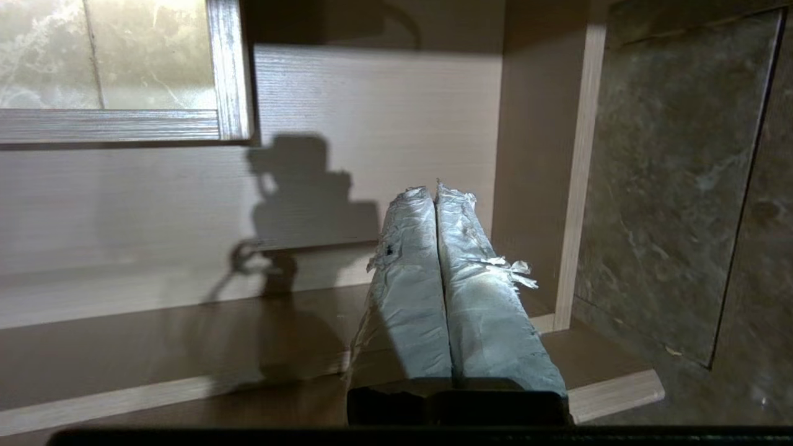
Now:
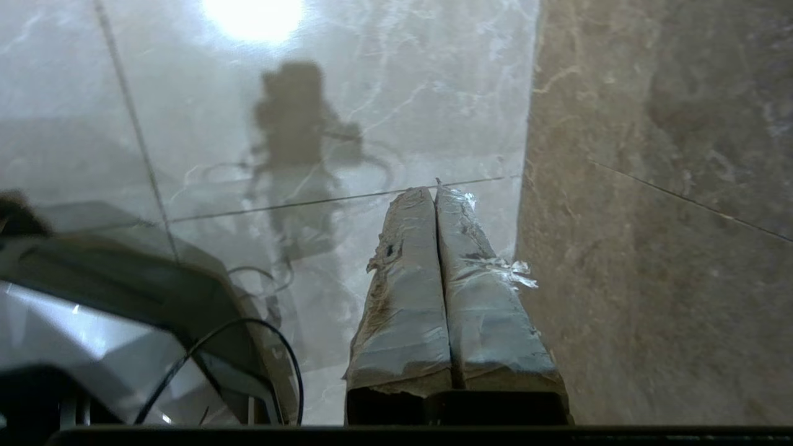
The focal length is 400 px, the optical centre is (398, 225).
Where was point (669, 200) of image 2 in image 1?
[579, 304]
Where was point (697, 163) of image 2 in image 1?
[594, 275]
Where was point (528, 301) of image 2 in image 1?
hidden
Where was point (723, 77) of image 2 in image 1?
[601, 208]
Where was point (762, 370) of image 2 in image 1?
out of view
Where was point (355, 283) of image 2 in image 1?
hidden
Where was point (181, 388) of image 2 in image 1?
out of view
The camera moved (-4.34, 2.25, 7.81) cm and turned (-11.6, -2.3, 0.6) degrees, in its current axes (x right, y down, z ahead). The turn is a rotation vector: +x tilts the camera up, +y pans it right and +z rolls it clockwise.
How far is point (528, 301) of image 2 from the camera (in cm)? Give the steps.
Match in image 1: hidden, so can't triangulate
Depth ≈ 75.5 cm
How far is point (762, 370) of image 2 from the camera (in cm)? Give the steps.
Match in image 1: out of view, so can't triangulate
Depth ≈ 36.5 cm
